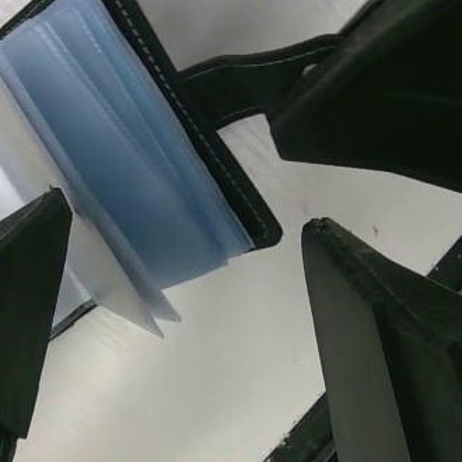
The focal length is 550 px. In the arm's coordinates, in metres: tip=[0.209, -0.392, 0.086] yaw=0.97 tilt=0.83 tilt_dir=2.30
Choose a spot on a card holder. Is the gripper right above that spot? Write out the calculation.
Card holder: at (121, 60)
Spot straight below the gripper: (172, 221)
Gap right in the picture ≈ -0.015 m
Gap up in the picture ≈ 0.047 m
Picture right, in the arm's axes = (cos(yaw), sin(yaw)) = (cos(0.97), sin(0.97)) = (0.565, 0.825)
Picture up, in the arm's axes = (-sin(yaw), cos(yaw)) = (-0.825, 0.565)
Move = gap right × picture right + gap up × picture up = -0.015 × (0.565, 0.825) + 0.047 × (-0.825, 0.565) = (-0.047, 0.014) m
Target = tip + move = (0.209, -0.392) + (-0.047, 0.014) = (0.162, -0.378) m
Distance to move = √((-0.047)² + 0.014²) = 0.049 m
Lined up (within 0.02 m)? 0.049 ≥ 0.02, so no
